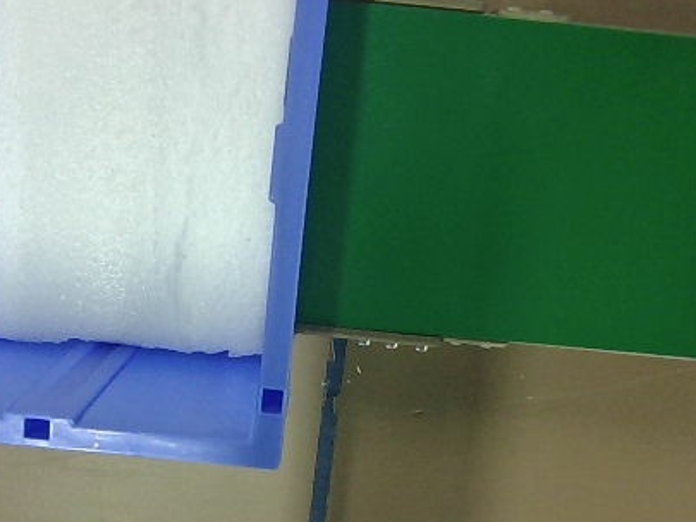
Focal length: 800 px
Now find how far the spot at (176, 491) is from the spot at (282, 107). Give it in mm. 235mm.
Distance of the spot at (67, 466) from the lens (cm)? 46.5cm.
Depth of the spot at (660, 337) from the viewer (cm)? 40.7cm.
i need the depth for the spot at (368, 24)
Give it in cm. 38.2cm.
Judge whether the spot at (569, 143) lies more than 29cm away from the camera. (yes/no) Yes.
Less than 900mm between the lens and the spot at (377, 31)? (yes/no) Yes.
